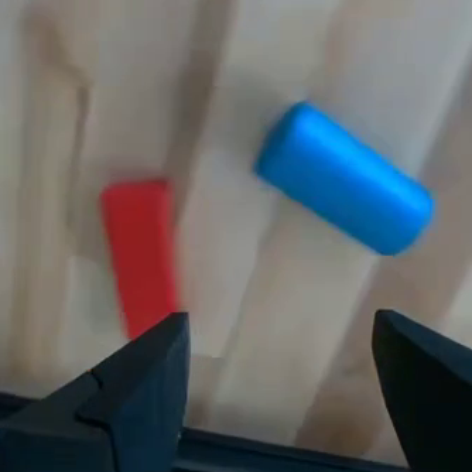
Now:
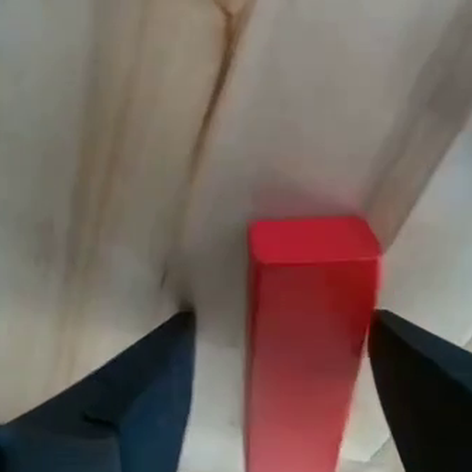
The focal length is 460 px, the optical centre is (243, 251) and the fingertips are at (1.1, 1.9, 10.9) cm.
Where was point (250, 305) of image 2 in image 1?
[109, 237]
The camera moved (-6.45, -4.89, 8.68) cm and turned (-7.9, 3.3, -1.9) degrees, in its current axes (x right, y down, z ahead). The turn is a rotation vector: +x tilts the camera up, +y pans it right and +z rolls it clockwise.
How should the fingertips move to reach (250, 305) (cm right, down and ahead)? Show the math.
In image 1: (109, 237)
Lens distortion: small
Without the rotation = (109, 237) rotated by (7.9, -3.3, 1.9) degrees = (79, 167)
Shift in x = 79 − 250 = -171 px
Pixels from centre = 79 − 243 = -164 px
Depth = (focal length × move right − pixels from centre × move ahead) ÷ shift = (460 × (-6.45) − (-164) × 8.68) ÷ (-171) = (-2967 − (-1423.52)) ÷ (-171) = -1543.48 ÷ (-171) = 9.0 cm
Right of the camera = (x − centre x) × depth ÷ focal length = (250 − 243) × 9.0 ÷ 460 = 0.1 cm
Down from the camera = (y − centre y) × depth ÷ focal length = (305 − 251) × 9.0 ÷ 460 = 1.1 cm
From the fingertips = (right, down, depth) − fingertips = (0.1, 1.1, 9.0) − (1.1, 1.9, 10.9) = (-1.0, -0.8, -1.9) cm
Would the fingertips close on that exact spot? maybe
